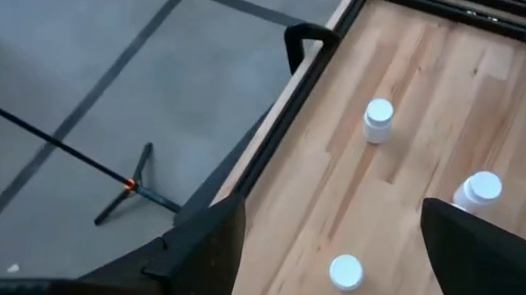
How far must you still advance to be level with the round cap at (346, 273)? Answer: About 22.4 centimeters
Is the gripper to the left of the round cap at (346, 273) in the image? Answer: Yes
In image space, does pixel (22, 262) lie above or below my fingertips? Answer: Below
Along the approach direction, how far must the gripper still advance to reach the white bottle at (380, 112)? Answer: About 36.6 centimeters
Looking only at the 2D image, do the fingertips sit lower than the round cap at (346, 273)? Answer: No
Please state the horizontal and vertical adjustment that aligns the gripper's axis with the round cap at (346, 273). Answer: Right 3.3 centimeters / down 20.4 centimeters
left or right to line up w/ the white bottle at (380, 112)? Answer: Right
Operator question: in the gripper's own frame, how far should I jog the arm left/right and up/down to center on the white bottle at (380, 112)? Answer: Right 8.7 centimeters / down 4.8 centimeters
